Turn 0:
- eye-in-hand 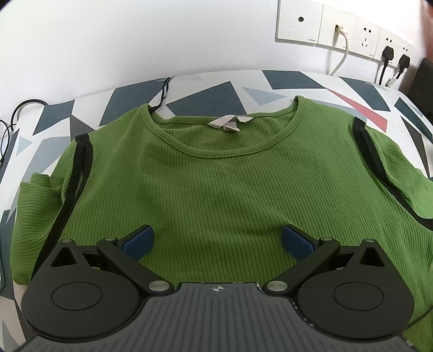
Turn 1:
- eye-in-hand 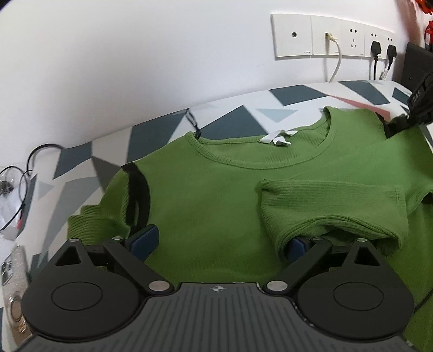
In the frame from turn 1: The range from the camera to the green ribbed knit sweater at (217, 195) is 19 centimeters.
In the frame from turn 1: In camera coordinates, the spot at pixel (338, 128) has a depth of 22 centimeters.
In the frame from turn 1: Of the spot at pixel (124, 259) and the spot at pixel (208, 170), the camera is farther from the spot at pixel (208, 170).
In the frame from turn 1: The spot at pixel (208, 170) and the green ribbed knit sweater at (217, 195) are 4 centimeters apart.
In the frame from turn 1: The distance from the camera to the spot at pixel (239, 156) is 23 centimeters.
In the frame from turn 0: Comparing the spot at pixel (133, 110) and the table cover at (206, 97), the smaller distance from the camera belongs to the spot at pixel (133, 110).
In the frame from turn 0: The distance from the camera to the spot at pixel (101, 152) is 18 centimeters.
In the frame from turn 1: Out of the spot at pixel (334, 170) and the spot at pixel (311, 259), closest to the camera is the spot at pixel (311, 259).
